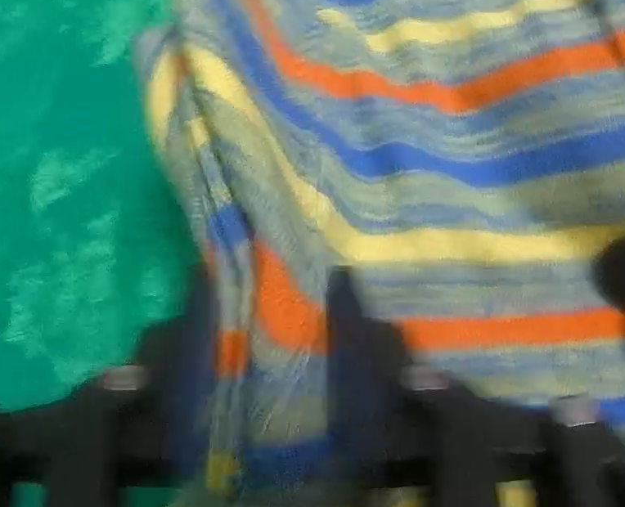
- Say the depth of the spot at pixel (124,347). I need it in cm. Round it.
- 22 centimetres
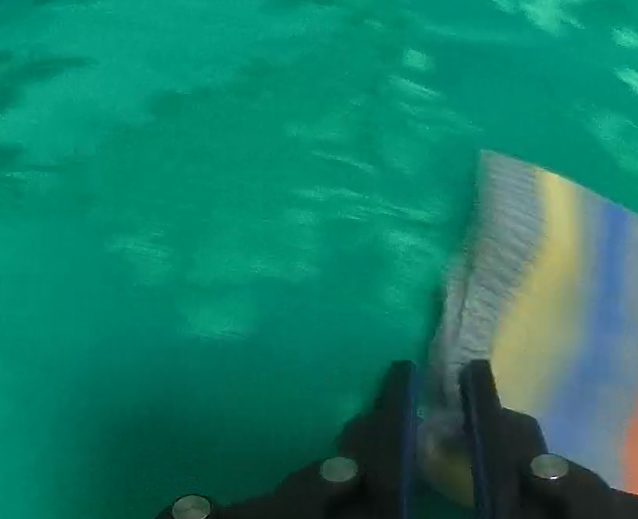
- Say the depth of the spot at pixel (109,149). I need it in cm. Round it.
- 15 centimetres
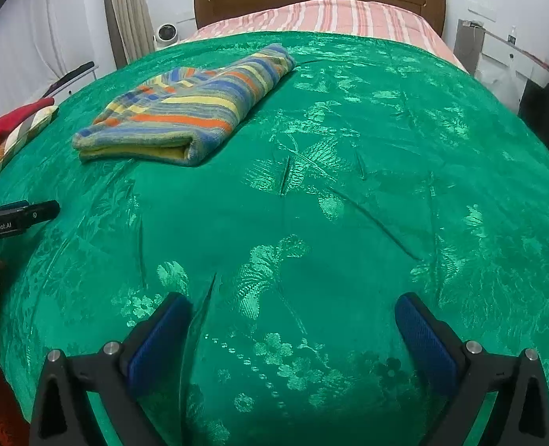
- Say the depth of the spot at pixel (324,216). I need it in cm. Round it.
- 12 centimetres
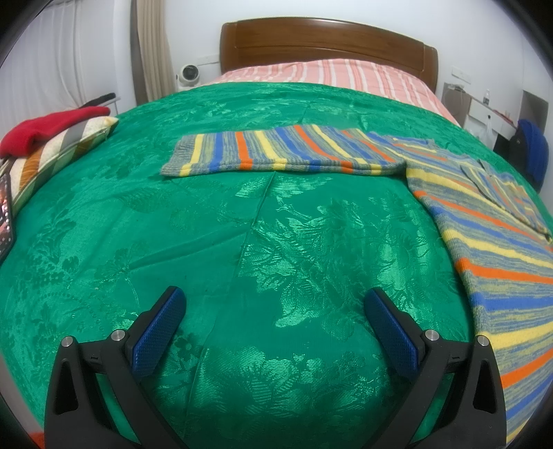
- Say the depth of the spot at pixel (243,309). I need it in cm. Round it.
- 10 centimetres
